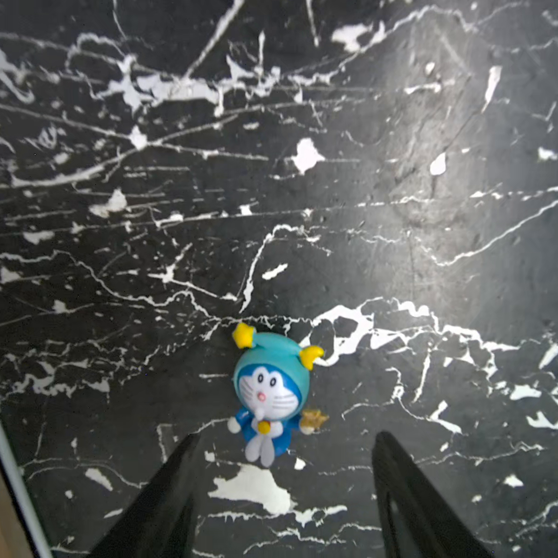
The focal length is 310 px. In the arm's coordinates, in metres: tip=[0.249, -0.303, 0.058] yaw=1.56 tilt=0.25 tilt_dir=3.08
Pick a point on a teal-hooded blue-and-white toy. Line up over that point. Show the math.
Teal-hooded blue-and-white toy: pixel (271, 393)
Going straight down, the gripper lands at: (291, 409)
Gap right in the picture ≈ -0.008 m
Gap up in the picture ≈ 0.006 m
Picture right, in the arm's axes = (cos(yaw), sin(yaw)) = (cos(1.56), sin(1.56)) = (0.011, 1.000)
Picture up, in the arm's axes = (-sin(yaw), cos(yaw)) = (-1.000, 0.011)
Move = gap right · picture right + gap up · picture up = -0.008 · (0.011, 1.000) + 0.006 · (-1.000, 0.011) = (-0.006, -0.008) m
Target = tip + move = (0.249, -0.303) + (-0.006, -0.008) = (0.243, -0.311) m
Length of the move = √((-0.006)² + (-0.008)²) = 0.010 m
Lined up already (within 0.02 m)? 0.010 < 0.02, so yes
